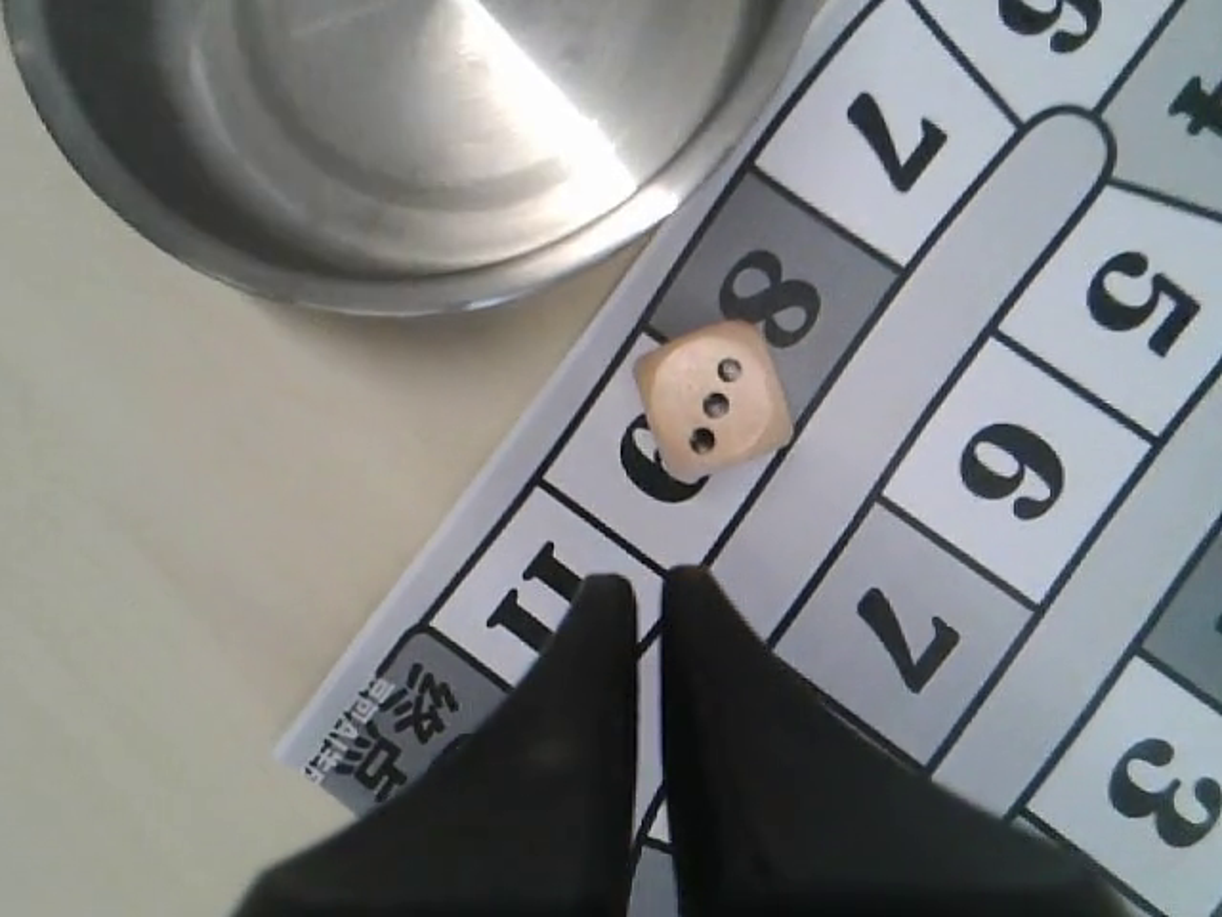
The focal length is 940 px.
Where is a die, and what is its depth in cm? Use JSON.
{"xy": [711, 386], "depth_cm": 19.8}
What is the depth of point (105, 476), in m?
0.243
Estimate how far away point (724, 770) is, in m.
0.071
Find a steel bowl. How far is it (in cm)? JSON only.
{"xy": [379, 157], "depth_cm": 23.5}
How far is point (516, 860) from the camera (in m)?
0.057
